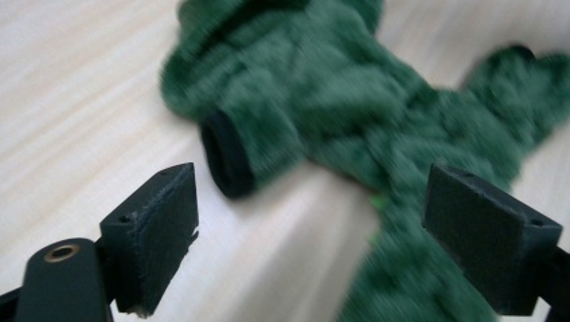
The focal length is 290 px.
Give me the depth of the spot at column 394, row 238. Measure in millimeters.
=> 132 millimetres
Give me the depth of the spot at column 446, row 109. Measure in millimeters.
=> 169 millimetres
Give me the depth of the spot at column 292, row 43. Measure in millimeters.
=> 176 millimetres
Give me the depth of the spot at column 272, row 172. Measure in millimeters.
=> 158 millimetres
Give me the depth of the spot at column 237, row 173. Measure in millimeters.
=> 147 millimetres
